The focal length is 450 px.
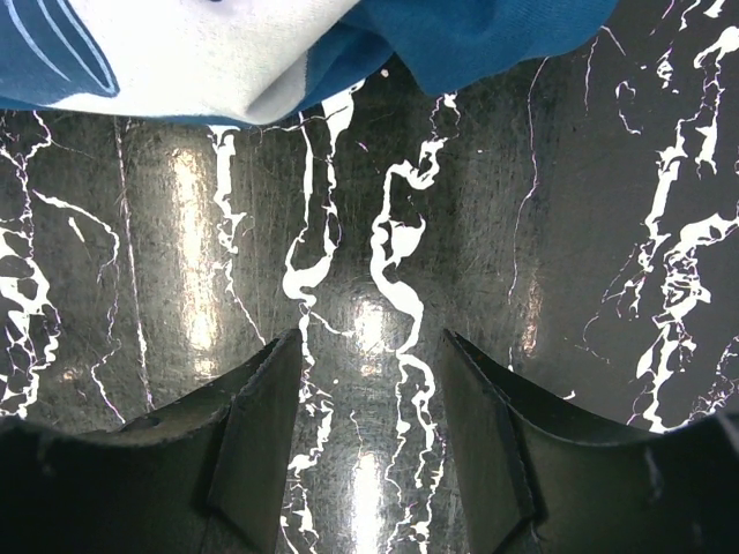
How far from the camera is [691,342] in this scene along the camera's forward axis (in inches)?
8.75

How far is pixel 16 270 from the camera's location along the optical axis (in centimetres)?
19.9

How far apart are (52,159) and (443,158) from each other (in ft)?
0.53

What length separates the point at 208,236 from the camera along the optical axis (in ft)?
0.65

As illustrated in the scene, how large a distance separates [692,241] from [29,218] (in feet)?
0.97

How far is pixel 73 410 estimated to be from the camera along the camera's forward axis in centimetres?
22.2

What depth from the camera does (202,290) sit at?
205 millimetres

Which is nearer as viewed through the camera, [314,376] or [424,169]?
[424,169]

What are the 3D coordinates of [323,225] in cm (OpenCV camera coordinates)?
(-2.2, -2.5, 19.7)

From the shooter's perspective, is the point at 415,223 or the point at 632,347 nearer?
the point at 415,223

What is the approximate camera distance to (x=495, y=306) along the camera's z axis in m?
0.21

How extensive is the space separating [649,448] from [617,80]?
0.19 m

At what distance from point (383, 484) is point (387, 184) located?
0.16 meters

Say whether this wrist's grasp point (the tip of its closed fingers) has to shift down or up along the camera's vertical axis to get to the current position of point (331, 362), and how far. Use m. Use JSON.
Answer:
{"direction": "down", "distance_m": 0.020}

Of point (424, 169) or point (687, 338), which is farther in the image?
point (687, 338)

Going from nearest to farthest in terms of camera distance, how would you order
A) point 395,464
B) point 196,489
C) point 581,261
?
point 196,489 < point 581,261 < point 395,464

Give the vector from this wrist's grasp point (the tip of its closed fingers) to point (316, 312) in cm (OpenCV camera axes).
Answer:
(-2.5, -0.5, 6.1)

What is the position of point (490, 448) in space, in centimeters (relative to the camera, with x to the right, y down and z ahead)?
(2.2, 3.2, 8.6)

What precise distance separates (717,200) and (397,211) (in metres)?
0.14

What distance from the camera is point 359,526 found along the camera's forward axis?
0.827 ft

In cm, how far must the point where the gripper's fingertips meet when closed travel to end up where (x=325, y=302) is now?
6.4

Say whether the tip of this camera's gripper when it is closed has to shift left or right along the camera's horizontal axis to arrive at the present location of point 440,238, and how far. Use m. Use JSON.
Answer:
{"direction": "right", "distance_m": 0.031}

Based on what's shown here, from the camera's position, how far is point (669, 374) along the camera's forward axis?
22.8 centimetres

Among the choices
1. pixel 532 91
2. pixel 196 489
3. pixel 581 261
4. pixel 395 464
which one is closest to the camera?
pixel 196 489

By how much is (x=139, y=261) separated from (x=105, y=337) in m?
0.04

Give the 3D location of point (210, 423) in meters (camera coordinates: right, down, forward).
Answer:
(-0.027, 0.024, 0.076)

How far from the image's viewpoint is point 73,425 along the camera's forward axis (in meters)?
0.23
